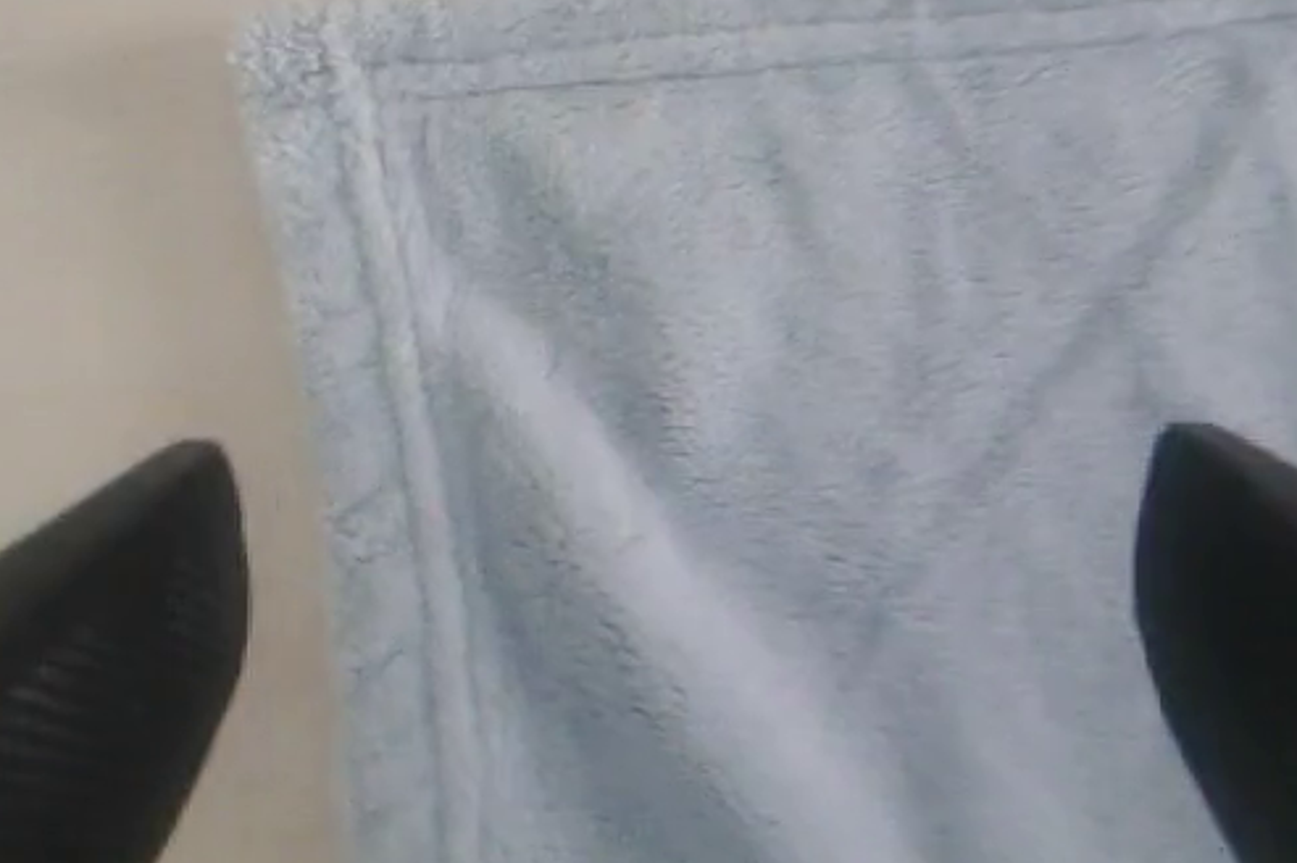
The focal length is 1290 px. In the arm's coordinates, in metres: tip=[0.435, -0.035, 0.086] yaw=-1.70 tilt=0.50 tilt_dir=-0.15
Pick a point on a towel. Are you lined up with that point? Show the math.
Towel: pixel (764, 293)
Where the gripper would land: (694, 516)
Error right in the picture ≈ 0.012 m
Error up in the picture ≈ 0.038 m
Picture right, in the arm's axes = (cos(yaw), sin(yaw)) = (cos(-1.70), sin(-1.70)) = (-0.129, -0.992)
Picture up, in the arm's axes = (-sin(yaw), cos(yaw)) = (0.992, -0.129)
Move = error right × picture right + error up × picture up = 0.012 × (-0.129, -0.992) + 0.038 × (0.992, -0.129) = (0.036, -0.017) m
New position = tip + move = (0.435, -0.035) + (0.036, -0.017) = (0.471, -0.052) m
Distance to move = √(0.036² + (-0.017)²) = 0.040 m
Lined up (within 0.02 m)? 0.040 ≥ 0.02, so no
